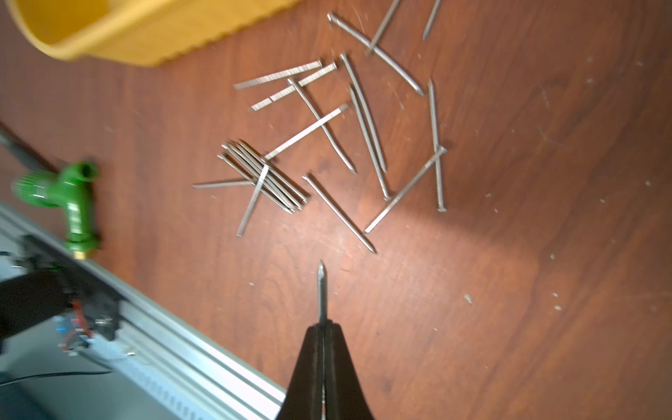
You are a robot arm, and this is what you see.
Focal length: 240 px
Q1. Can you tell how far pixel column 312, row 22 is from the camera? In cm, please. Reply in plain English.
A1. Pixel column 312, row 22 is at a depth of 15 cm.

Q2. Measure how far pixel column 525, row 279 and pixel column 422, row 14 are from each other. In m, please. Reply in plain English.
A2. In the real scene, pixel column 525, row 279 and pixel column 422, row 14 are separated by 0.16 m, point to point.

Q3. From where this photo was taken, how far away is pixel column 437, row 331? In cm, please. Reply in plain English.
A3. Pixel column 437, row 331 lies at roughly 17 cm from the camera.

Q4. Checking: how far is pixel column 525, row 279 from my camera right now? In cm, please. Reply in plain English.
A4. In camera coordinates, pixel column 525, row 279 has a depth of 14 cm.

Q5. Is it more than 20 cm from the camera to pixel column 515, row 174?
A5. no

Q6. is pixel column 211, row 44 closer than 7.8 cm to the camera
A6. no

